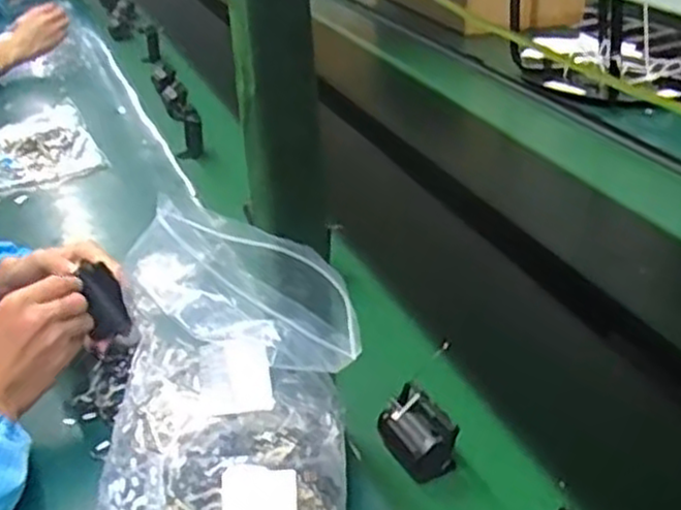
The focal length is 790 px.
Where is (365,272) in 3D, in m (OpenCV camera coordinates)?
(0.028, 0.019, 0.891)

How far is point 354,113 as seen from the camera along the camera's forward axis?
1.161 metres

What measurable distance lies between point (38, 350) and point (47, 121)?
75.9cm

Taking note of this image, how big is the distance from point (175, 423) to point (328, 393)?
4.58 inches

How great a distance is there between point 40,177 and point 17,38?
0.472 m

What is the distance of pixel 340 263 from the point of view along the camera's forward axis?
881 millimetres

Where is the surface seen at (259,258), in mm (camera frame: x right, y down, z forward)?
(-56, 3, 547)

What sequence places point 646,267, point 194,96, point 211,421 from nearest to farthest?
point 211,421 < point 646,267 < point 194,96

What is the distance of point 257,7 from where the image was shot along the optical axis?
468mm

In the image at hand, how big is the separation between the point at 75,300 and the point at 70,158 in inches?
22.11

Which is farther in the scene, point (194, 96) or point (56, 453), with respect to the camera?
point (194, 96)

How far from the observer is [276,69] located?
1.616 ft

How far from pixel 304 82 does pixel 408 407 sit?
282 mm

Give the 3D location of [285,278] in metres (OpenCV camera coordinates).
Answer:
(-0.039, 0.016, 0.555)

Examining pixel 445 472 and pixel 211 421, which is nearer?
pixel 211 421

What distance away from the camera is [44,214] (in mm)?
1113

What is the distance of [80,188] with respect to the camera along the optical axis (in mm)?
1140

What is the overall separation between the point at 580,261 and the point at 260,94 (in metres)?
0.839

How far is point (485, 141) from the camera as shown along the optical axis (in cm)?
167.4

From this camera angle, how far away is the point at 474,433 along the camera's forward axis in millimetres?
658

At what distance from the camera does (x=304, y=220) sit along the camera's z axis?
1.808 ft

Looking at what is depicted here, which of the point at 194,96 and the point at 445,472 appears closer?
the point at 445,472

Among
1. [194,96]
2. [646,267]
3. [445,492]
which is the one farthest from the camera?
[194,96]
